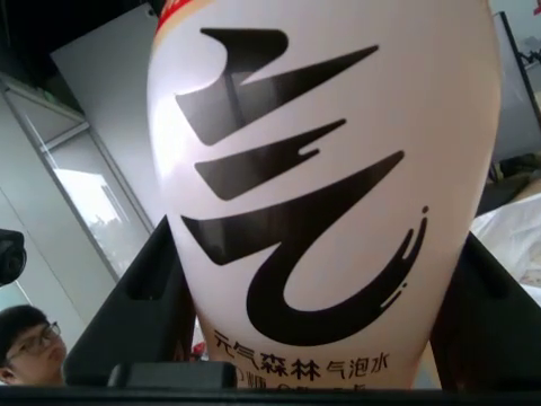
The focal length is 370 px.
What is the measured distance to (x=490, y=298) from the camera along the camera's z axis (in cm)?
7.7

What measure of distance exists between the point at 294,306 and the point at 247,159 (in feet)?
0.10

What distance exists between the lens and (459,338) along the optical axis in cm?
7.7

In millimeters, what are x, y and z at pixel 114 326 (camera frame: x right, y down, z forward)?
(-30, 24, 72)

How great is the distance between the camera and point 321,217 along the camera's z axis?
62mm

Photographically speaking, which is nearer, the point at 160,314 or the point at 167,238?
the point at 160,314

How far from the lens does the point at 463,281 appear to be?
3.21 inches

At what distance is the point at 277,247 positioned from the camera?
0.212 ft

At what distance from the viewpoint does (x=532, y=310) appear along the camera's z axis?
7.4 centimetres

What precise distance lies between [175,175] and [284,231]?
2.2 cm

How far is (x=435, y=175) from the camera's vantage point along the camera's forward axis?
60 millimetres

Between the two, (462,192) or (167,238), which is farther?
(167,238)

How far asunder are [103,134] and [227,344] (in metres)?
3.69

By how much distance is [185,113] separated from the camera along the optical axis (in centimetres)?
6.0

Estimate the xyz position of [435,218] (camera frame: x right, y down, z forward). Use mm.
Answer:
(29, 3, 64)

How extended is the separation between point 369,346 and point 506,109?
34.72 inches

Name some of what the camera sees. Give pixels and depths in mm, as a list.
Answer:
- bottle (319,192): 60 mm

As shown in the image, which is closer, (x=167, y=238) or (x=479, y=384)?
(x=479, y=384)
